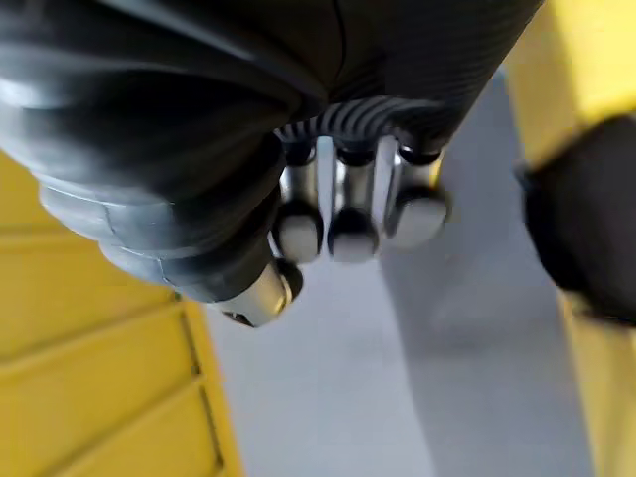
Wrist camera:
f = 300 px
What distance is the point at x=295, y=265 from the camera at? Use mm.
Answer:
Roughly 116 mm.
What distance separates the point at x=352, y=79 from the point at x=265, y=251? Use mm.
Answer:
That's roughly 46 mm.
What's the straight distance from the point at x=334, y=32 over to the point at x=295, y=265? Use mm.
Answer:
Around 77 mm, point to point.
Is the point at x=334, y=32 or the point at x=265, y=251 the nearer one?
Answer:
The point at x=334, y=32 is the nearer one.
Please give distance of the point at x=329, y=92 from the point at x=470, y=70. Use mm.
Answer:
Approximately 33 mm.
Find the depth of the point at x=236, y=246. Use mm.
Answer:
Close to 68 mm.
